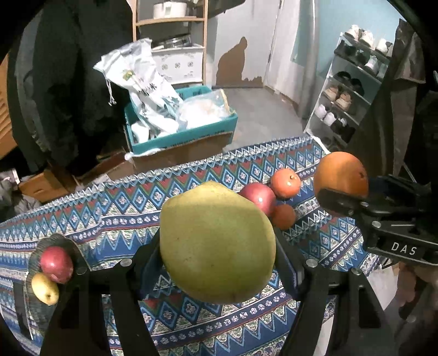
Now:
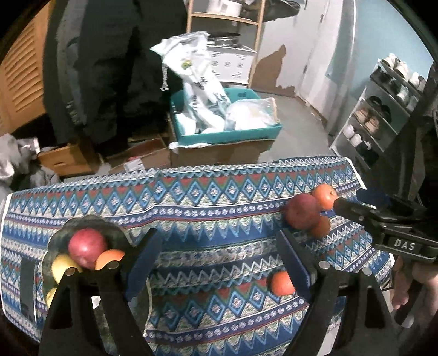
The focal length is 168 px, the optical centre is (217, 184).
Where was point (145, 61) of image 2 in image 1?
[94, 79]
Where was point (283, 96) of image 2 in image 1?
[251, 88]
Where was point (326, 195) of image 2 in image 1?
[285, 181]
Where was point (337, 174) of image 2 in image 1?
[302, 156]
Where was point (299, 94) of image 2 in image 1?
[267, 83]
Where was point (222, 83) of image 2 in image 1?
[174, 85]
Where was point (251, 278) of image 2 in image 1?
hidden
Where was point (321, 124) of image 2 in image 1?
[293, 109]
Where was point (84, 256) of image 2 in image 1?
[53, 271]
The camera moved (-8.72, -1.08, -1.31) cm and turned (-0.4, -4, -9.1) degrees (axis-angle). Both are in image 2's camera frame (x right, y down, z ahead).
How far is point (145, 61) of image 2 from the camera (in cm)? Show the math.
Same point in image 1: (94, 79)
Lens distortion: too large to triangulate
Estimated depth ≈ 36.8 cm
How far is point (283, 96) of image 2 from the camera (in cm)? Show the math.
Same point in image 1: (251, 88)
Lens distortion: too large to triangulate
Estimated depth ≈ 158.9 cm
